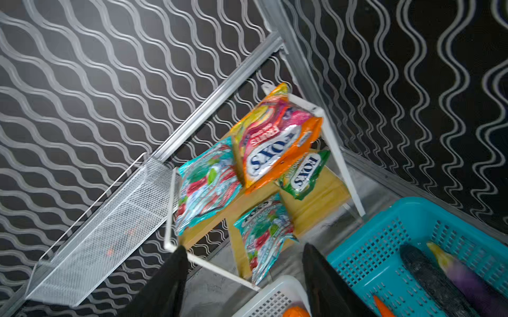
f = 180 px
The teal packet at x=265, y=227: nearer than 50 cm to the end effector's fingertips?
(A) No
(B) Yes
(B)
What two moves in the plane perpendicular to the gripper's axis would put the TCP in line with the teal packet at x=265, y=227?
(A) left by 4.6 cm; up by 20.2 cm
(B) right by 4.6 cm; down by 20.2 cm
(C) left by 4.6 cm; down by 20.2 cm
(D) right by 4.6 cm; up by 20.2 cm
(B)
